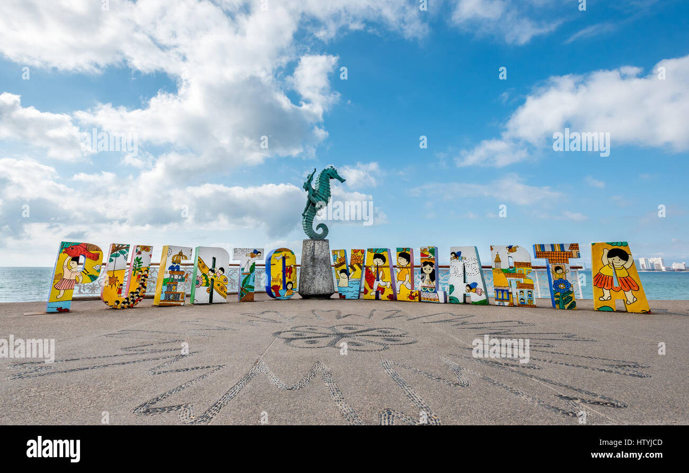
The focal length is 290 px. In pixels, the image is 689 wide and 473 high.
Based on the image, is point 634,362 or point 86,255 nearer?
point 634,362

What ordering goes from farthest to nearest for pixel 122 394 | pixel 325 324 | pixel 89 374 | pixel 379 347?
pixel 325 324 → pixel 379 347 → pixel 89 374 → pixel 122 394

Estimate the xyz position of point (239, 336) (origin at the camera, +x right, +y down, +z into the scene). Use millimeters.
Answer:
(-1691, 1609, 4645)

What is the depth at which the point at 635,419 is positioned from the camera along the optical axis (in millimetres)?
1996

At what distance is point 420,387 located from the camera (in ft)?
8.22

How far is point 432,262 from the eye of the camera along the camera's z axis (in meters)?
9.70

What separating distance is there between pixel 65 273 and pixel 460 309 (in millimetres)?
10144

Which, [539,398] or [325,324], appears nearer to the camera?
[539,398]

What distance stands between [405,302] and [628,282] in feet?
18.7

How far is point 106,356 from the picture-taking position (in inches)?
137

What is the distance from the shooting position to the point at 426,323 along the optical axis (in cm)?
583

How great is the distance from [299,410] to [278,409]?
0.16m

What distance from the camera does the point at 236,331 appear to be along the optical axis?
16.5 feet

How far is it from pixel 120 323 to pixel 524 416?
675cm

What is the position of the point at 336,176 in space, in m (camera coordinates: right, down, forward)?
(-0.34, -2.47, 11.87)

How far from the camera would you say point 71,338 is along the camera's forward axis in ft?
14.4

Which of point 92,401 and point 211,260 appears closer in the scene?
point 92,401

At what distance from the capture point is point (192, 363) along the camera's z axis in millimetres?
3227

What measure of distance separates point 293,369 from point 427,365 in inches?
56.6

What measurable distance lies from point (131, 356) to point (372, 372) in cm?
292

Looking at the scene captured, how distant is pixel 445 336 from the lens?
15.1 feet

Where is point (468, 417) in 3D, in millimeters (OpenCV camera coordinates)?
(847, 1237, 1969)

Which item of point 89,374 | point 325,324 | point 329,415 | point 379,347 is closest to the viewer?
point 329,415
